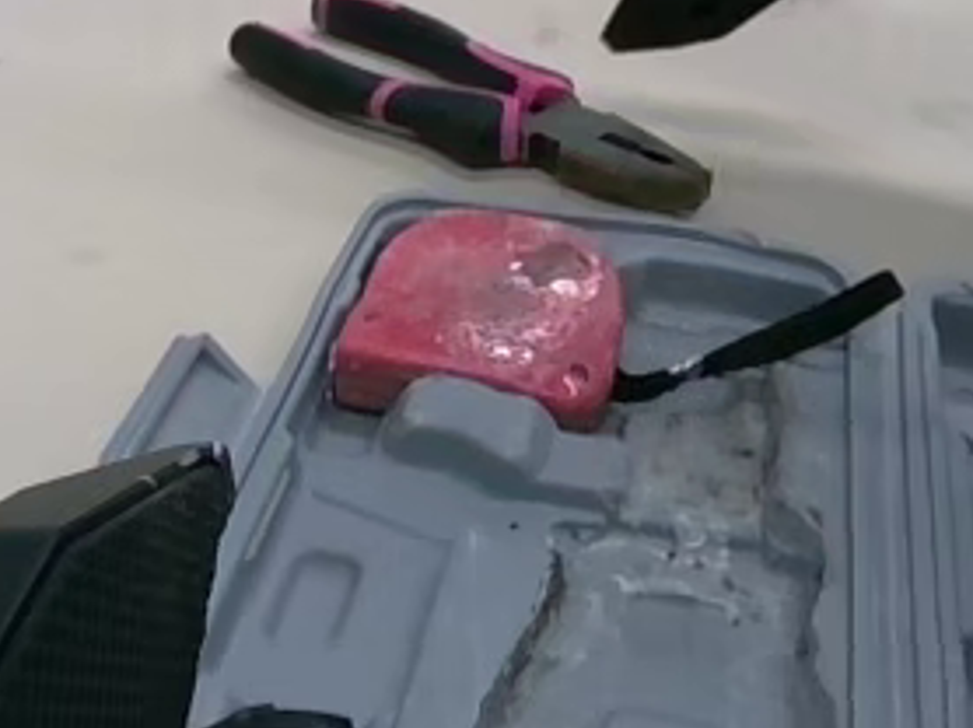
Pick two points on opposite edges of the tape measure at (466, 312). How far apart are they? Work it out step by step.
Real size ≈ 5.8 cm
Edge pixels: (359, 304), (625, 325)
Size in pixels = √((625 - 359)² + (325 - 304)²) = 267 px
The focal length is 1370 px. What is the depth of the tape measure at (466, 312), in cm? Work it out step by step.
Depth = focal length × real size / size in pixels = 1370 × 5.8 / 267 = 29.8 cm
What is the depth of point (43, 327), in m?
0.32
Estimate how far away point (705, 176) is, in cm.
37.3
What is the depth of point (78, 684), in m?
0.07
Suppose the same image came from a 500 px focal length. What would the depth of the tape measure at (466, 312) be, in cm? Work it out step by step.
Depth = focal length × real size / size in pixels = 500 × 5.8 / 267 = 10.9 cm
